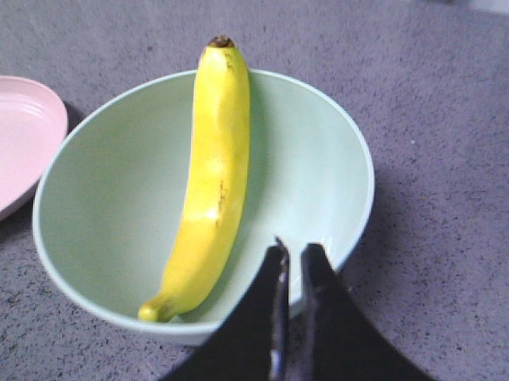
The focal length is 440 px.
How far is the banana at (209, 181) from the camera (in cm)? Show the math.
Actual size ≈ 17.3 cm
Edges: (177, 314), (241, 54)
Apparent size = √((241 − 177)² + (314 − 54)²) = 268 px
Distance = focal length × actual size / apparent size = 440 × 17.3 / 268 = 28.4 cm
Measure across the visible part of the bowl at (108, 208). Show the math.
Actual size ≈ 18.6 cm
Edges: (39, 253), (369, 153)
Apparent size = √((369 − 39)² + (253 − 153)²) = 345 px
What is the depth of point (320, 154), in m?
0.320
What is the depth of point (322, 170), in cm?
32.0
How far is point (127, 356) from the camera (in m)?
0.281
